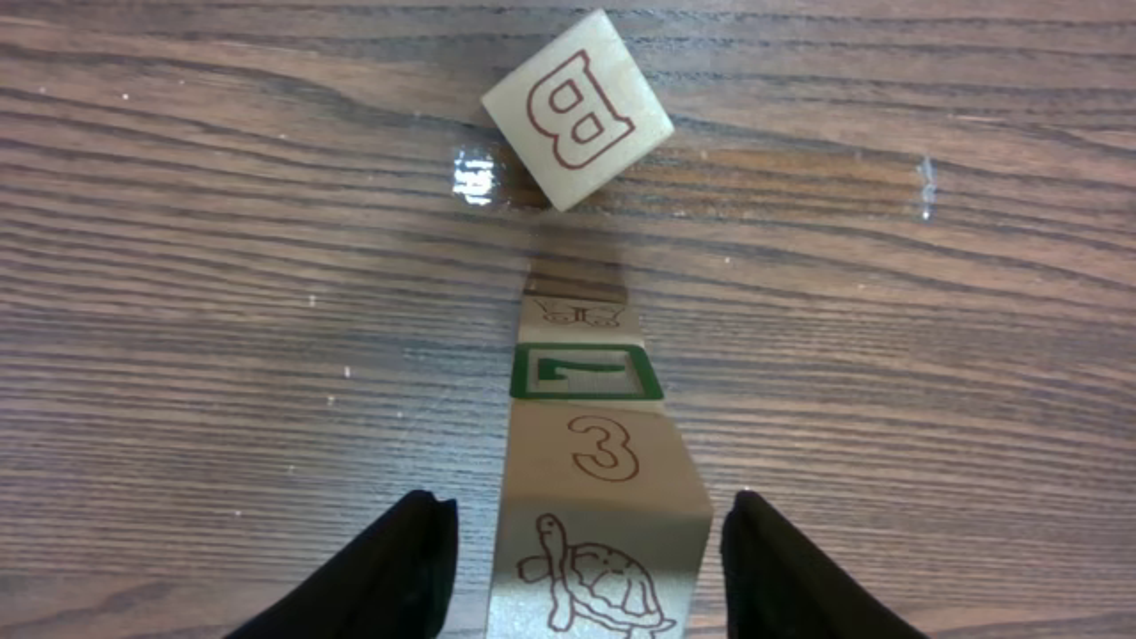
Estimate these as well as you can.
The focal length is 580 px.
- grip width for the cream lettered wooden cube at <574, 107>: 30 millimetres.
